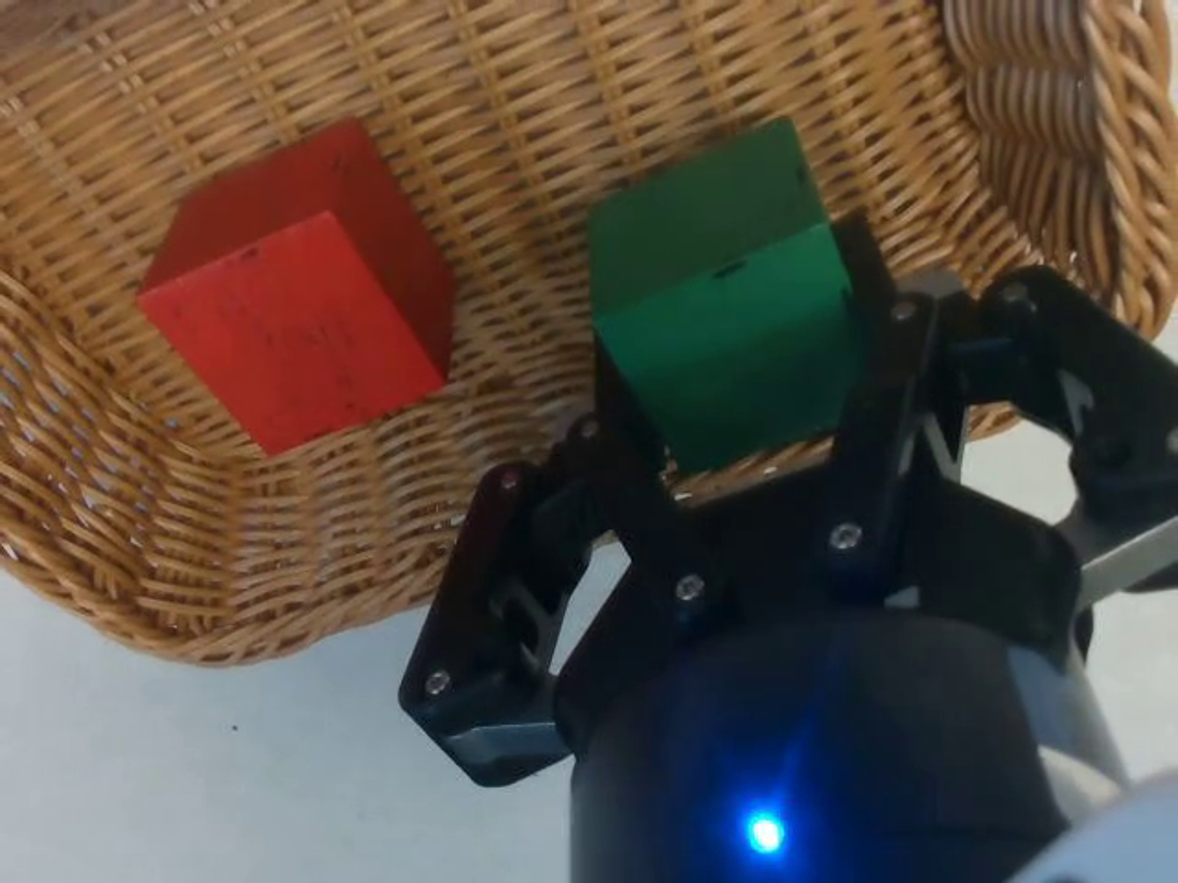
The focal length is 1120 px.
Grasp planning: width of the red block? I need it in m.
0.064 m
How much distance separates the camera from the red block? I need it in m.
0.238 m
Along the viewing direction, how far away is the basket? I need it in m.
0.267 m
